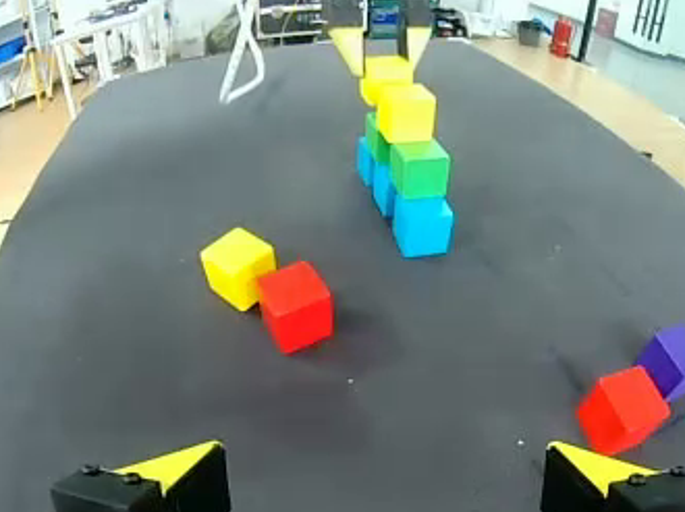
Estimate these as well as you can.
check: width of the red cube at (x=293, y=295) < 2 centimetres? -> no
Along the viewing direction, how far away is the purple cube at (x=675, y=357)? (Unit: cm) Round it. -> About 20 centimetres from the camera.
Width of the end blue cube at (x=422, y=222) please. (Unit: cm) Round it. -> That'd be about 4 centimetres.
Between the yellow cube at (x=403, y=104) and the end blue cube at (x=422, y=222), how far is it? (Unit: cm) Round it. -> The distance is about 7 centimetres.
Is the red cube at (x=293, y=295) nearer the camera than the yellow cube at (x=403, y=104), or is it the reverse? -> That's the red cube.
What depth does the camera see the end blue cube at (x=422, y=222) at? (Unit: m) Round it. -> It's about 0.27 metres away.
